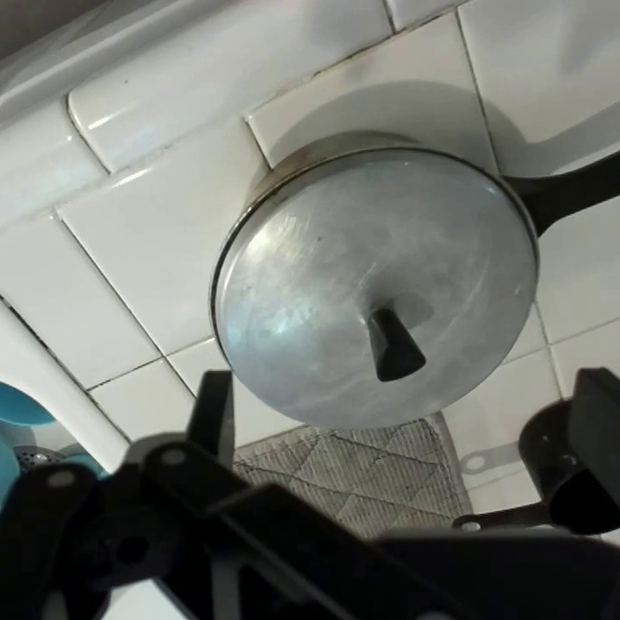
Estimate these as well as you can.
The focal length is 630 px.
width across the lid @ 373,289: 5.9 in
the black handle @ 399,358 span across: 0.7 in
